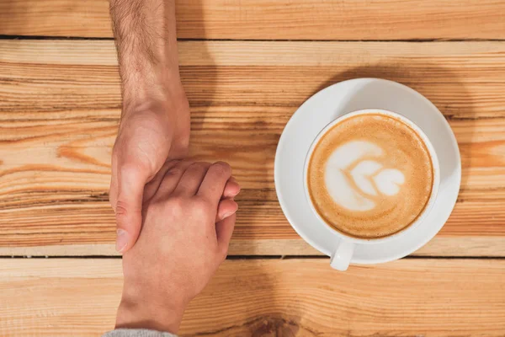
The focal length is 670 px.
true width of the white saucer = 15.2 centimeters
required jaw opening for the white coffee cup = 10.3 centimeters
